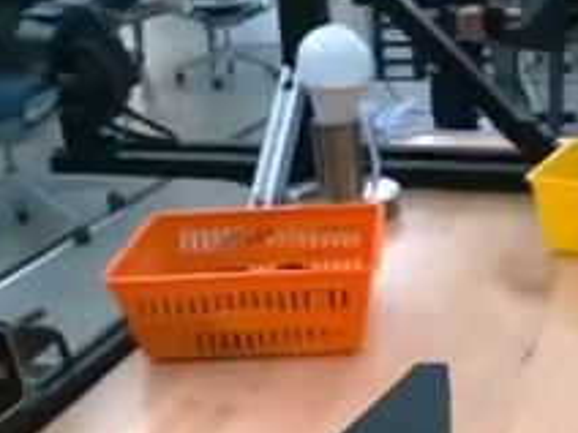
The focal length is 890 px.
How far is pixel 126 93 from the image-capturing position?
921 mm

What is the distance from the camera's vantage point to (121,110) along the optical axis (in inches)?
36.18

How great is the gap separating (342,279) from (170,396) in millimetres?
110

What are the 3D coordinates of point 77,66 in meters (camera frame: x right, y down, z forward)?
(-0.193, -0.141, 0.895)

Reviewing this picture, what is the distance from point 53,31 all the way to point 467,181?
0.41 meters

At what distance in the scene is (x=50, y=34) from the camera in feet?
2.89

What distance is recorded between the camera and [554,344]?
0.49 m

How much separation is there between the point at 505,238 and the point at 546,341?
0.17 m

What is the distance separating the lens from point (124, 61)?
91.8 cm

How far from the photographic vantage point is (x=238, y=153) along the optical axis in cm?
87.7

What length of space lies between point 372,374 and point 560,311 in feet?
0.43

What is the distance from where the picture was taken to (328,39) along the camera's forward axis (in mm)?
689

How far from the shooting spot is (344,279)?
0.48 metres

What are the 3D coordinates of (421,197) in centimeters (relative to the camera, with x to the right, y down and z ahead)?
(11.6, -1.6, 75.9)

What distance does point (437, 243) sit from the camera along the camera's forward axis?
2.137 feet

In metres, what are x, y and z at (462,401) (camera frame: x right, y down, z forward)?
(0.089, 0.095, 0.444)
